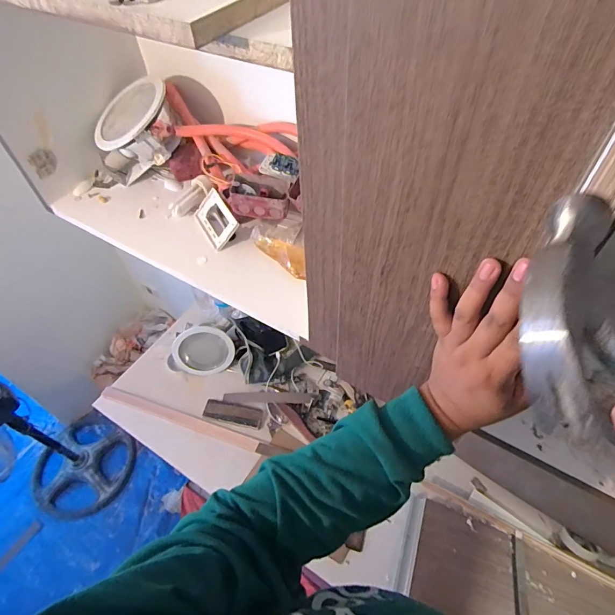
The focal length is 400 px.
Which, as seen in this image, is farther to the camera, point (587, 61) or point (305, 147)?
point (305, 147)

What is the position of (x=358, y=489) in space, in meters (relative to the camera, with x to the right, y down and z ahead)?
(0.048, 0.170, 0.371)

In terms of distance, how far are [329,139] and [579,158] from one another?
0.185 metres

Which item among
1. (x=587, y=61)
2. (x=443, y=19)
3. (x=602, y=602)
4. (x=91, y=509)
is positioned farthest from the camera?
(x=91, y=509)

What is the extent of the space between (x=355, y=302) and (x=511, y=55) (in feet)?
0.883

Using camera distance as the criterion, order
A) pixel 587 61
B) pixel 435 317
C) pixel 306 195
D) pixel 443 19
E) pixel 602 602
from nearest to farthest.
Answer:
pixel 587 61
pixel 443 19
pixel 435 317
pixel 306 195
pixel 602 602

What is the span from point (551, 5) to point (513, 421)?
47.9 cm

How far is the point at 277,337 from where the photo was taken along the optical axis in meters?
1.193

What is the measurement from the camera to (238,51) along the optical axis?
36.7 centimetres

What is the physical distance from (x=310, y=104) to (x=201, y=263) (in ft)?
1.476

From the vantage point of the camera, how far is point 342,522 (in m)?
0.368

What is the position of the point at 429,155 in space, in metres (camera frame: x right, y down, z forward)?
(0.085, -0.105, 0.275)

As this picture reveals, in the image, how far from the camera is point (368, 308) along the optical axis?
435 millimetres

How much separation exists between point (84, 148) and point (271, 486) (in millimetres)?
814

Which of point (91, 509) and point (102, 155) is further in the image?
point (91, 509)

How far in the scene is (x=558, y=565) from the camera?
0.879m

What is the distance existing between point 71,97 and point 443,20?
820 mm

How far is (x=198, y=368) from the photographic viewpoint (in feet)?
4.013

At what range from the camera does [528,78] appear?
214mm

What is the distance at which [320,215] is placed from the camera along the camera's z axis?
15.98 inches

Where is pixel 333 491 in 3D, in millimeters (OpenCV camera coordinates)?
(24, 171, 370)

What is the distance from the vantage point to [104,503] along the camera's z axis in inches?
73.38

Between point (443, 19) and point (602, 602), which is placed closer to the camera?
point (443, 19)
